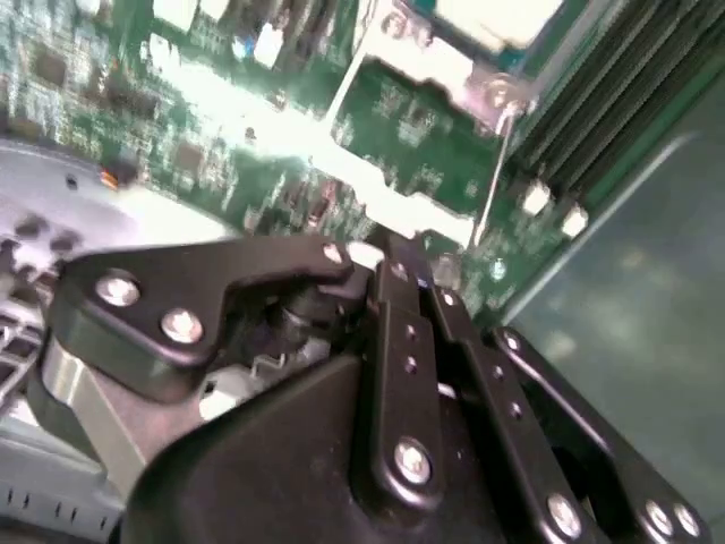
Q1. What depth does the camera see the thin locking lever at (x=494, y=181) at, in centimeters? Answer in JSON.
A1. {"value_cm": 19.1}

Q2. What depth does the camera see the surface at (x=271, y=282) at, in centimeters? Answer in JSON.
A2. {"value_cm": 9.6}

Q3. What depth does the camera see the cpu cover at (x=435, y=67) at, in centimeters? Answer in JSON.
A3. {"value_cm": 16.2}

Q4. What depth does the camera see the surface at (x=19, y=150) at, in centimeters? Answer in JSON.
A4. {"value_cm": 20.3}

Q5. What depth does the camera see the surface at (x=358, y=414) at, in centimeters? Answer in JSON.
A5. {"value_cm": 7.4}

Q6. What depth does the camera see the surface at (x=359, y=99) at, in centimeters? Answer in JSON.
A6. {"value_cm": 17.4}

